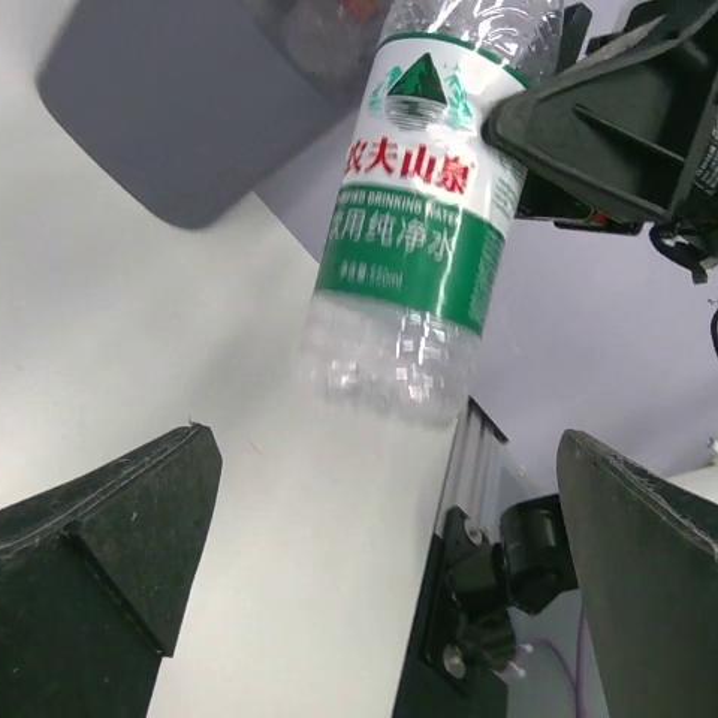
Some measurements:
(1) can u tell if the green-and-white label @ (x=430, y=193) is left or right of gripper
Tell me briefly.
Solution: Right for the green-and-white label @ (x=430, y=193).
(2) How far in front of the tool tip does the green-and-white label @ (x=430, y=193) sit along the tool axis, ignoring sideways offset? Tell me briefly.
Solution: Looks like 97 mm.
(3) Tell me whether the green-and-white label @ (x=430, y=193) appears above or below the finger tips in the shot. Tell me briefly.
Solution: The green-and-white label @ (x=430, y=193) appears above the finger tips in the shot.
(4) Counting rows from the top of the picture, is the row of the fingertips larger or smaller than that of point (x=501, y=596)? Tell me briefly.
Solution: The row number is smaller for the fingertips.
